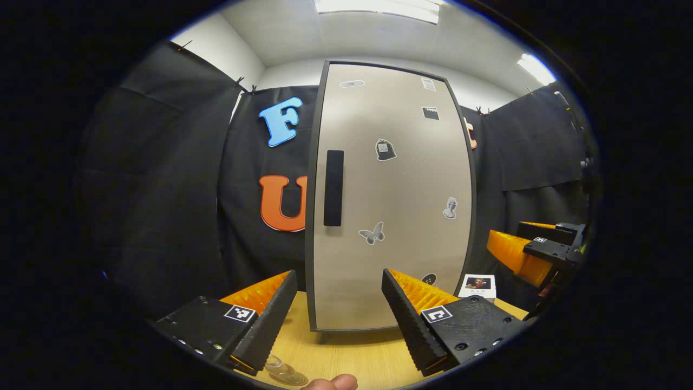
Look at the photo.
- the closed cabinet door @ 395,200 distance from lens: 322 millimeters.
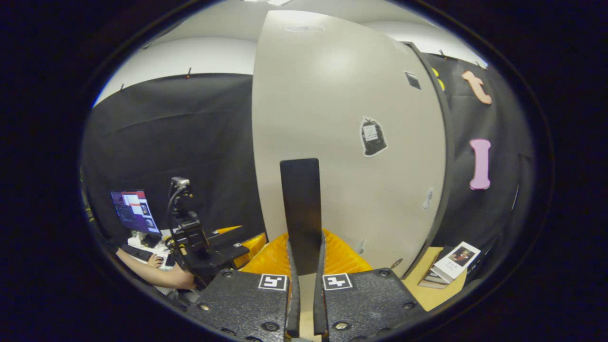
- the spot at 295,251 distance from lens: 104 millimeters.
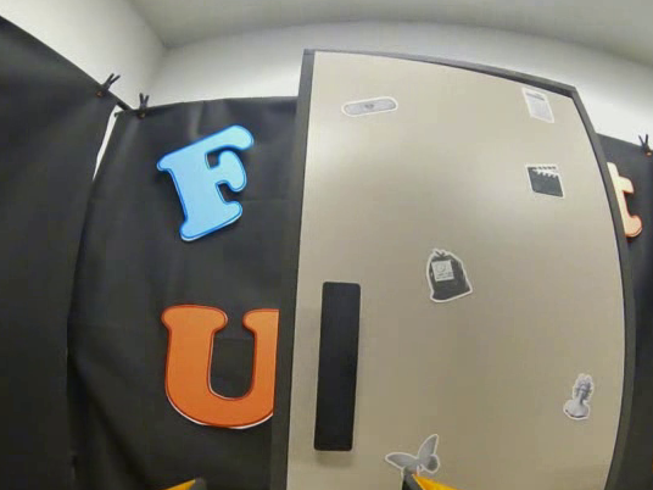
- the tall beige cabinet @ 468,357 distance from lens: 317 millimeters.
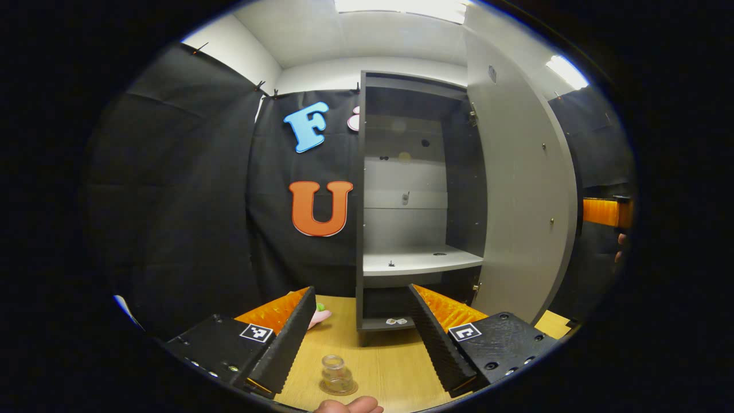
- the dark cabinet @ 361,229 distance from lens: 380 millimeters.
